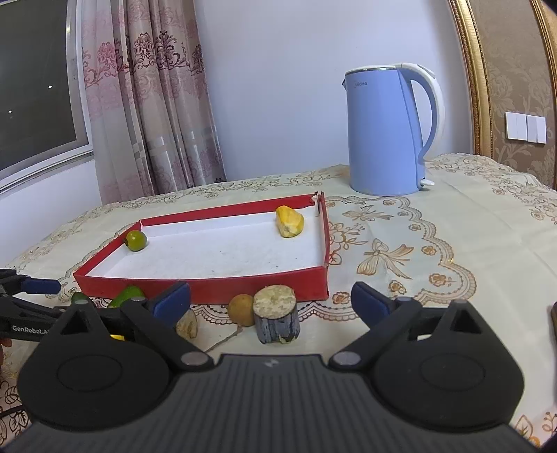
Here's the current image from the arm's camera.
Operator: Tell me how far into the scene pixel [165, 353] sits, measured from the camera. Answer in a sentence.
Robot: That's 2.2 in.
Operator: What's the range from the camera to pixel [166, 112]? Tell me briefly.
Robot: Looks like 40.8 in.
Operator: So how far away from us is pixel [254, 101] in this picture? Answer in a sentence.
Robot: The depth is 49.2 in.
Operator: Please report the distance between the lens and pixel [369, 202]. Tell me briefly.
Robot: 16.3 in or so.
